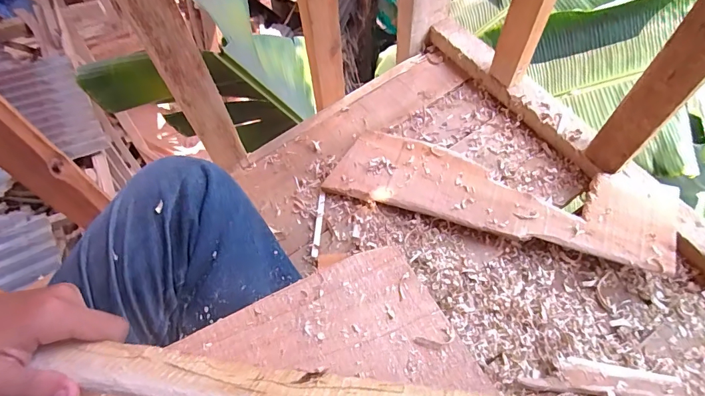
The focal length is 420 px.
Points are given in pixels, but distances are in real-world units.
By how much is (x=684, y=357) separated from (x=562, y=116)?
1.152ft

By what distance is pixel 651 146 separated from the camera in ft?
3.755

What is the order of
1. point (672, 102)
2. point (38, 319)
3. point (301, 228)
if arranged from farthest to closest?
point (301, 228)
point (672, 102)
point (38, 319)

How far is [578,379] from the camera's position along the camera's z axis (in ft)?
1.571

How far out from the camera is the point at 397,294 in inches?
15.59

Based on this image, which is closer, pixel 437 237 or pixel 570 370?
pixel 570 370

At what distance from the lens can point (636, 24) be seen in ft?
3.970

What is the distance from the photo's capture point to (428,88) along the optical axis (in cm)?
73.1

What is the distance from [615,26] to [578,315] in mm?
1078

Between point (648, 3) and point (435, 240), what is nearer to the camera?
point (435, 240)

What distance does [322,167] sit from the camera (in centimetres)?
66.6

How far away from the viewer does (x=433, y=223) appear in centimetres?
60.7

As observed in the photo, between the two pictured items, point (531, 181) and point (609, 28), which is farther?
point (609, 28)

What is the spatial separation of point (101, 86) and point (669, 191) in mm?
1021

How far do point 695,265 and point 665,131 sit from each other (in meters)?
0.752

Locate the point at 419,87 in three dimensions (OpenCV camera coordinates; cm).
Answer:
(11.8, -19.5, 73.5)

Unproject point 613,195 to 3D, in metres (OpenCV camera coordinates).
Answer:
(0.351, -0.004, 0.561)

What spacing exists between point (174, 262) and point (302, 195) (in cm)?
30.9

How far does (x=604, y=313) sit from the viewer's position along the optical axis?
533mm

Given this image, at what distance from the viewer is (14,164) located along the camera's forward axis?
18.73 inches

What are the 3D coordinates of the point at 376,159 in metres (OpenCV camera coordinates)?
(0.036, -0.059, 0.644)

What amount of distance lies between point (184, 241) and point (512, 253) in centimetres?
42.9

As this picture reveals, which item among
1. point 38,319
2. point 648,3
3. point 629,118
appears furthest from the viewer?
point 648,3
